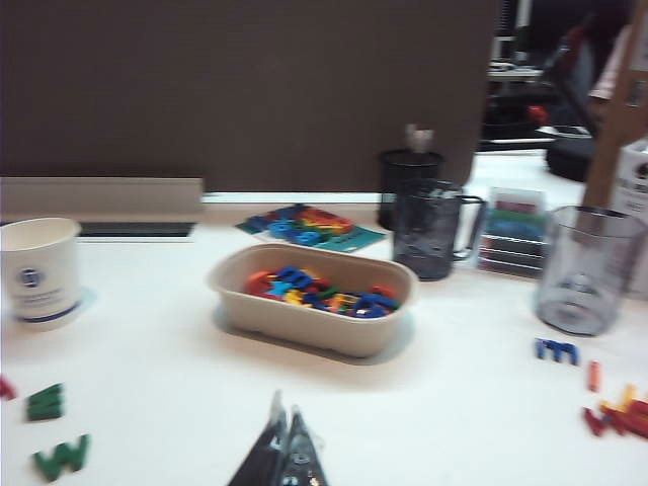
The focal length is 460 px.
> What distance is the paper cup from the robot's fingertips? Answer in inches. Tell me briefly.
Measured from the fingertips, the paper cup is 14.6 inches away.
